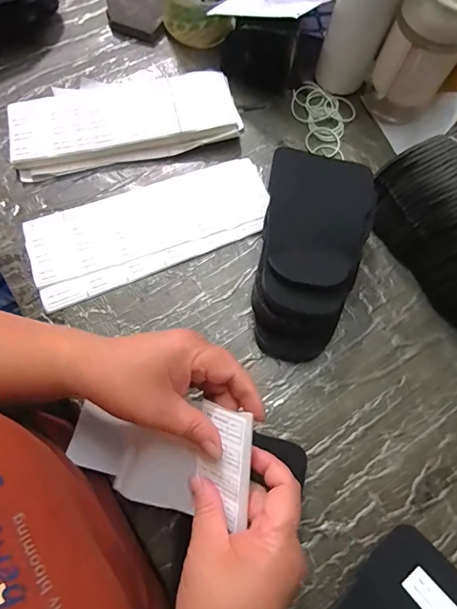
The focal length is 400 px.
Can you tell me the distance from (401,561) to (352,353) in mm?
176

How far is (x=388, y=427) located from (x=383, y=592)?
13.0 cm

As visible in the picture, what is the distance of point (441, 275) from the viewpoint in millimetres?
402

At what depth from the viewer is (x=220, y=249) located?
0.442 m

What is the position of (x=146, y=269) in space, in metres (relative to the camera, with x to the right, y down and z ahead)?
(-0.087, -0.039, 0.429)

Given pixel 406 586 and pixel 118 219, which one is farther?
pixel 118 219

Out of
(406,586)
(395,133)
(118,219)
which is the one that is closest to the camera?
(406,586)

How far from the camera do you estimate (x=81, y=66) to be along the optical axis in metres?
0.497

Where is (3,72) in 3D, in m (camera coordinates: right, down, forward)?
(-0.281, -0.291, 0.488)

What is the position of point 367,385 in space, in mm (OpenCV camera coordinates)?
(138, 79, 408)

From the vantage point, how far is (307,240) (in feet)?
1.223

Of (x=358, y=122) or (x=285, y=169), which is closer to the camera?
(x=285, y=169)

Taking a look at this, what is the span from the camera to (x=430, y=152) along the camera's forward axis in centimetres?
36.2

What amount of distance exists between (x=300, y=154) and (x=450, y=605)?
39.7 centimetres

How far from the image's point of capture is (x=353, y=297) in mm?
433

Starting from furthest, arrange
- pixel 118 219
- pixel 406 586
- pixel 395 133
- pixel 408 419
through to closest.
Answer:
pixel 395 133, pixel 118 219, pixel 408 419, pixel 406 586

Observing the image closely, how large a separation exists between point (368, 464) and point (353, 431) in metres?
0.031

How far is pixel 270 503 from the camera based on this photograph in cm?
27.0

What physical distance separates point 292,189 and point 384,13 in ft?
0.727

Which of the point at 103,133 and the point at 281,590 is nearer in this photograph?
the point at 281,590

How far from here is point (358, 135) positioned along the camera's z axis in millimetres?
491

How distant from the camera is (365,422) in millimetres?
397

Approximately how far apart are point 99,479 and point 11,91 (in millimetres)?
459
